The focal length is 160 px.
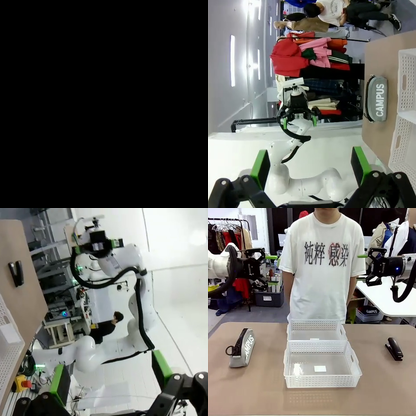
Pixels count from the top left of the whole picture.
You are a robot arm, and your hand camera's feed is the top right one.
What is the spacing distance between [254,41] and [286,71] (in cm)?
306.5

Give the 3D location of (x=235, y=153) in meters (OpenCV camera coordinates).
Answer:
(-0.968, 0.632, 1.774)

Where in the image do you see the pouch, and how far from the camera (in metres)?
[377,98], 0.674 metres

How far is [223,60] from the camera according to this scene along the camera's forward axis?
2398mm

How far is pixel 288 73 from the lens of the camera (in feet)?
5.835

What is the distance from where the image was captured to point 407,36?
18.37 inches

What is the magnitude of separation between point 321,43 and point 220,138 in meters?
1.739

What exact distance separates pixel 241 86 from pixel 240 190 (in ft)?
11.796

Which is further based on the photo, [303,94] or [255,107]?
[255,107]

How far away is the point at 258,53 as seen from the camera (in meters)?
4.562

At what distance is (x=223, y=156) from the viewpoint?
177.2cm

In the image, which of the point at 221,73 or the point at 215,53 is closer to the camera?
the point at 215,53

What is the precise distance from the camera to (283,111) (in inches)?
21.76

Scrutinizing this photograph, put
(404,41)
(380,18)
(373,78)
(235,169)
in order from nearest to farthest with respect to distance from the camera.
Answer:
(404,41) → (373,78) → (380,18) → (235,169)

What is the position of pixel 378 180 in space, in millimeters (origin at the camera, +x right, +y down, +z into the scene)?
(44, 50, 89)

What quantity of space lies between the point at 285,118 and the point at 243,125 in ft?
6.542

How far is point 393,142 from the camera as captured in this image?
1.646ft

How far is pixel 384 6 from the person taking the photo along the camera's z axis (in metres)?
1.563
